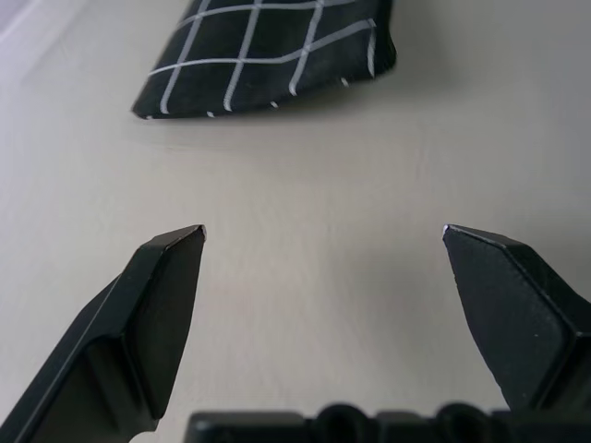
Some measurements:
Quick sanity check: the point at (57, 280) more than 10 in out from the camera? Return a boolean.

false

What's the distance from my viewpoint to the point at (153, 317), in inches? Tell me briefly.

From the lens, the point at (153, 317) is about 2.6 in away.

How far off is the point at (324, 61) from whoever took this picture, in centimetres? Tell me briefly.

In camera coordinates, the point at (324, 61) has a depth of 16.7 cm.

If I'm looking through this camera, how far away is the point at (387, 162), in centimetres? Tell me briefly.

Measured from the camera, the point at (387, 162) is 15.9 cm away.

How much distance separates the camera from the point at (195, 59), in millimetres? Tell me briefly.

The point at (195, 59) appears at a camera distance of 188 mm.

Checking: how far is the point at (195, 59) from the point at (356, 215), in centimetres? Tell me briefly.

The point at (195, 59) and the point at (356, 215) sit about 12.0 cm from each other.

